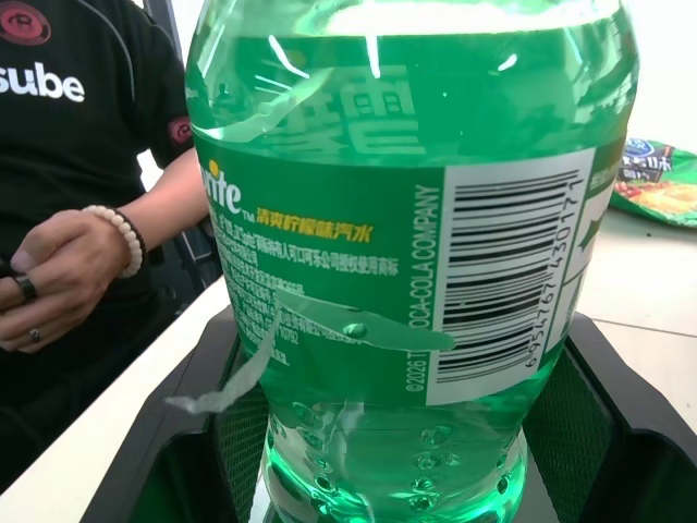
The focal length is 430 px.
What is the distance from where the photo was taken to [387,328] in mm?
54

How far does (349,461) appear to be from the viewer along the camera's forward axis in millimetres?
68

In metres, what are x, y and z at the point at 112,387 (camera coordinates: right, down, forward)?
(-0.145, 0.077, 0.265)

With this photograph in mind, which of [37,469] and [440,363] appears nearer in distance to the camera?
[440,363]

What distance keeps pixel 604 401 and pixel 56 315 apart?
40.1cm

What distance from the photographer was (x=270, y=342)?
0.06 m

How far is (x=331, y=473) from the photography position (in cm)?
7.2

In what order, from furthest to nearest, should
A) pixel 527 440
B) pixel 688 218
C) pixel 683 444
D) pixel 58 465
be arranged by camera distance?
pixel 688 218 > pixel 58 465 > pixel 527 440 > pixel 683 444

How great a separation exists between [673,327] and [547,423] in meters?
0.27

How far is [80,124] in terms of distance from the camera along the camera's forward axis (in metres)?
0.50

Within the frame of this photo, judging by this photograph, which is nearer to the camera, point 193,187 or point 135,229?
point 135,229

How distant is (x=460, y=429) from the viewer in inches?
2.51

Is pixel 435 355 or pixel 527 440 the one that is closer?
pixel 435 355

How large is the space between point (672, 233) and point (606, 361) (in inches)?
15.15

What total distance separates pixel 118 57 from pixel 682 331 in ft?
2.07

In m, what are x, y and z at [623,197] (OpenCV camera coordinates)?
(0.246, -0.059, 0.378)

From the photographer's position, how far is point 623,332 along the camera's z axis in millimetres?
270

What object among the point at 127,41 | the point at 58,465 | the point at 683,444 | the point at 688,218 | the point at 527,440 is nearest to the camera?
the point at 683,444

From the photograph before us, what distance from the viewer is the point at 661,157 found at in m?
0.44

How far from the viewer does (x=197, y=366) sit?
6.7cm

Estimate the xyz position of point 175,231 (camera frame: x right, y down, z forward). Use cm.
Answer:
(-20.4, -3.9, 51.0)
